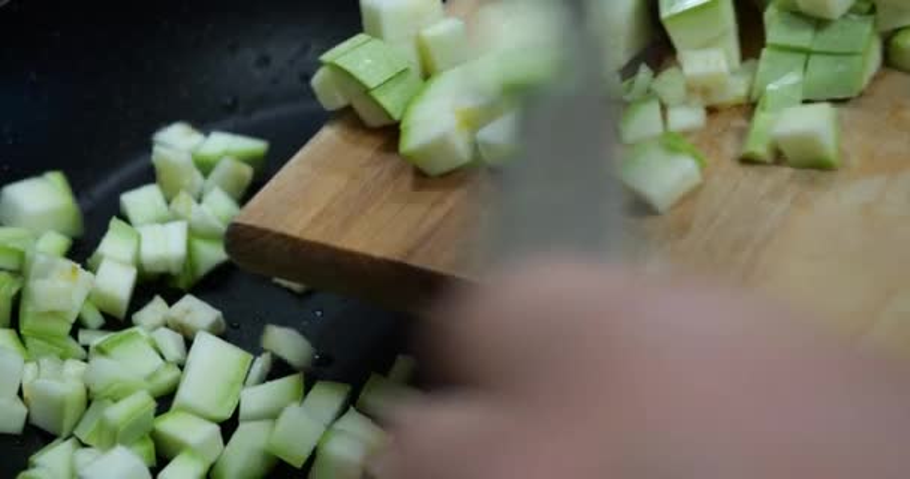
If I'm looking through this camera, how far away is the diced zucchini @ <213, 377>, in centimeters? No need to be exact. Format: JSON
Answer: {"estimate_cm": 37}
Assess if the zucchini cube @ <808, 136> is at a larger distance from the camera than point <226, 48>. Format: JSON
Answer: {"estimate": false}
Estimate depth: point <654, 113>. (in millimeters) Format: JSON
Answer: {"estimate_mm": 365}
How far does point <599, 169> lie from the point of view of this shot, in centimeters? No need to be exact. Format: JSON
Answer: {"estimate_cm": 29}
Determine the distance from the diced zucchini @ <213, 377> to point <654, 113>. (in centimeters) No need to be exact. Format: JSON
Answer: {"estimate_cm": 11}
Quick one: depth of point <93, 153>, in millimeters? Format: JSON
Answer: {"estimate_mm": 437}
